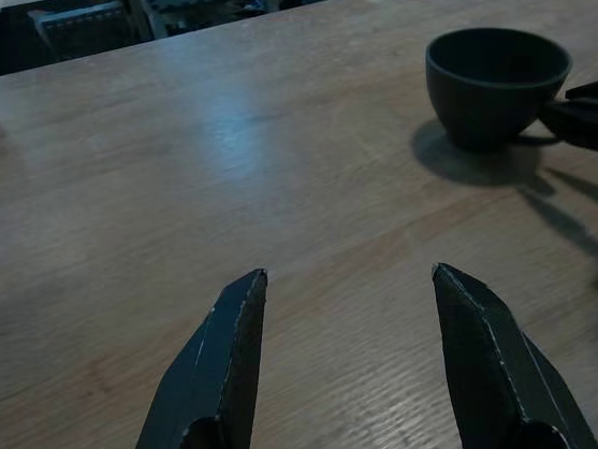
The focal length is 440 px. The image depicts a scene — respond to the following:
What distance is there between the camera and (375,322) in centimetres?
22.0

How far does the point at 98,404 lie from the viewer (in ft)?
0.67

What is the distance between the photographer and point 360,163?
0.31 m

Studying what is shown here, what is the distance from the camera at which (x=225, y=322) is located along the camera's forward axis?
8.1 cm

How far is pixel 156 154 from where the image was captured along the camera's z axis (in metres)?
0.35

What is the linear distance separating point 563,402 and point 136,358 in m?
0.20

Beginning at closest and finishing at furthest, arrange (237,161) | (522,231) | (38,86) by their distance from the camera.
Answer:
(522,231)
(237,161)
(38,86)

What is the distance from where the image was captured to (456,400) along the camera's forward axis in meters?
0.09

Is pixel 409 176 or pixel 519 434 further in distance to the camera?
pixel 409 176

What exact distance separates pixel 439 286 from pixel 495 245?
6.58 inches

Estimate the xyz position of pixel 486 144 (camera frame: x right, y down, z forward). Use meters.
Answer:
(0.130, -0.055, 0.302)

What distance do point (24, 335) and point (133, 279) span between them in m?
0.06

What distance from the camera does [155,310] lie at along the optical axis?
0.24m

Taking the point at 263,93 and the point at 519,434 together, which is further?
the point at 263,93

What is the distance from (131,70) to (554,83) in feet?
1.28

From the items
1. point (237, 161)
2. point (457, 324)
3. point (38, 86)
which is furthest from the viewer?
point (38, 86)

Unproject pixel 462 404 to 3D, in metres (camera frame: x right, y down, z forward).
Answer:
(0.032, 0.035, 0.085)

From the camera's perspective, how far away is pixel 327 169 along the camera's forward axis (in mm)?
312

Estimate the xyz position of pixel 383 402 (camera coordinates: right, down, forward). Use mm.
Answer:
(37, 78, 192)

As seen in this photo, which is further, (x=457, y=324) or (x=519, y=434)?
(x=457, y=324)

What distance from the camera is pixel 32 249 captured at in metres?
0.28

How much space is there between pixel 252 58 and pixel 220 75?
0.04 m

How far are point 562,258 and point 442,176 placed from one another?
90 mm
